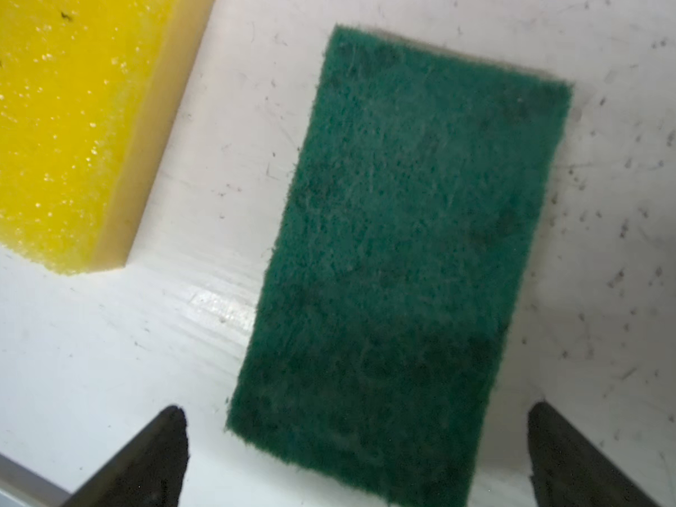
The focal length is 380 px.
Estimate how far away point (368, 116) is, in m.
0.109
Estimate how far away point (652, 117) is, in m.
0.116
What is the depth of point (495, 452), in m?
0.119
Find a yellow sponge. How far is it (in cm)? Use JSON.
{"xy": [53, 78], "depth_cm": 11.7}
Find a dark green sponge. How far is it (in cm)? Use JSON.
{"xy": [397, 271], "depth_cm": 10.5}
